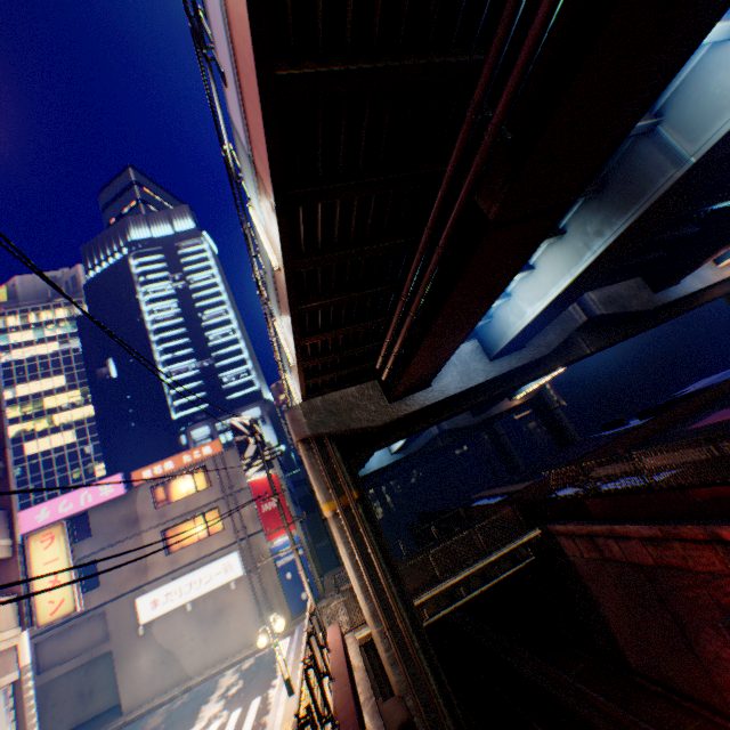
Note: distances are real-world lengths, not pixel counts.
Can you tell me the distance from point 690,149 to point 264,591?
89.5 feet

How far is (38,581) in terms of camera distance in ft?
44.8

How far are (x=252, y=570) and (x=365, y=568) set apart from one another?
13.3 metres

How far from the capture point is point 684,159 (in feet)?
26.3

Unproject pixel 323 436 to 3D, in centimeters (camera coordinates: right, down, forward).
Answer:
(-176, 302, 1544)

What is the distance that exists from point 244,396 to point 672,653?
52646mm

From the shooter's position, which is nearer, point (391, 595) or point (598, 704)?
point (391, 595)

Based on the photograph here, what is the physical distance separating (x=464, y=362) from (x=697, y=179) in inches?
397

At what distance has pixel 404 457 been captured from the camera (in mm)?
42688

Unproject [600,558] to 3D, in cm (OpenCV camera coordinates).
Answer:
(921, 756, 1427)

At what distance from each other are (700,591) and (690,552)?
132cm

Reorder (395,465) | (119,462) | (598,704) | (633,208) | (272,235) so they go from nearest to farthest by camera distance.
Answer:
(272,235), (633,208), (598,704), (395,465), (119,462)

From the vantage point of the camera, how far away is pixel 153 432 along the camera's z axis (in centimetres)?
5253

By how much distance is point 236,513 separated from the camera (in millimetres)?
24500

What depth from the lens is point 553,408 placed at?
46.6m

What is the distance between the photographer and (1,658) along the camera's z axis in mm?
12188

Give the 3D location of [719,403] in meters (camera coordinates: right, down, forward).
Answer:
(24.65, 2.66, 25.41)

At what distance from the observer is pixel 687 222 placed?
1716cm

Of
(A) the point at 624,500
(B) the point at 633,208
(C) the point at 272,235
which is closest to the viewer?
(C) the point at 272,235

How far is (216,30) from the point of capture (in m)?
5.34

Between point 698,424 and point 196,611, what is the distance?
32278mm

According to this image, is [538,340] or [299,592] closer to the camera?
[538,340]

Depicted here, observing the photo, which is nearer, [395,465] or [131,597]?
[131,597]
